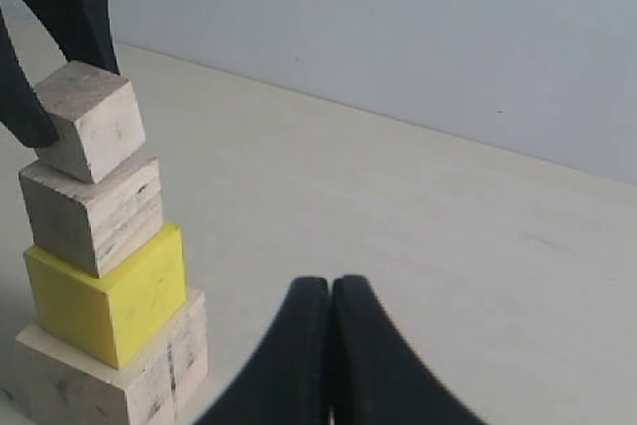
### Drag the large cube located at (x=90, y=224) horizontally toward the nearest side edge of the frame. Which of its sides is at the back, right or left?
right

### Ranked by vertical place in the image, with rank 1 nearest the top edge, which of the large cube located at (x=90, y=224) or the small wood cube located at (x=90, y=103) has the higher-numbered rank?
the large cube

